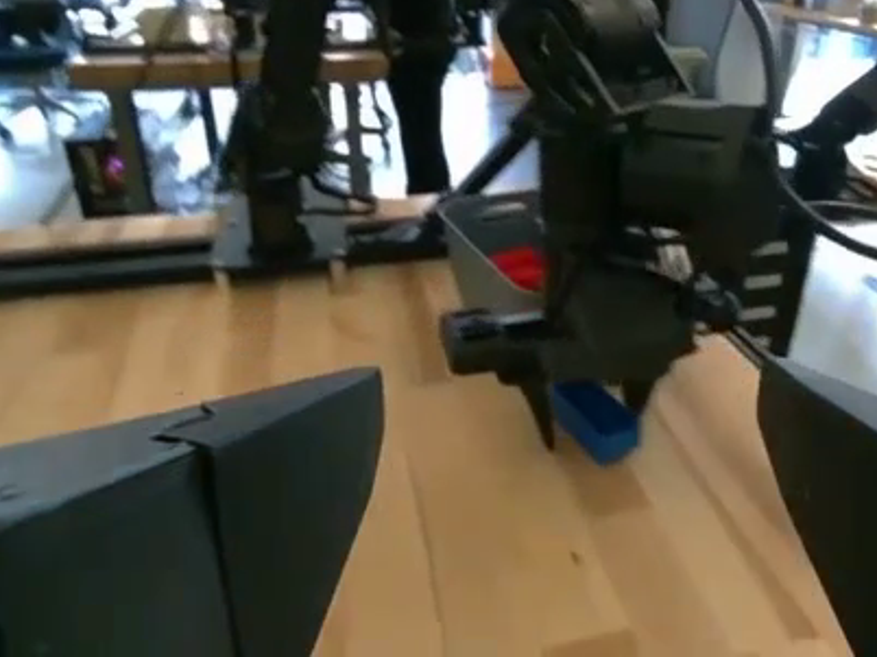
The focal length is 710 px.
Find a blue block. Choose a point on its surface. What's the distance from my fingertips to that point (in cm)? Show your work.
Where the fingertips would meet: pixel (570, 394), depth ≈ 11.0 cm
Blue block: pixel (596, 417), depth ≈ 45.5 cm
Ahead = object depth − fingertip depth = 45.5 − 11.0 = 34.5 cm
Right of the fingertips ≈ 4.9 cm
Down from the fingertips ≈ 7.6 cm
Distance = √(ahead² + right² + down²) = √(34.5² + 4.9² + 7.6²) = 35.7 cm
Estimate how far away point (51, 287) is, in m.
0.635
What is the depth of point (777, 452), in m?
0.099
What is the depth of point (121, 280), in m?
0.649
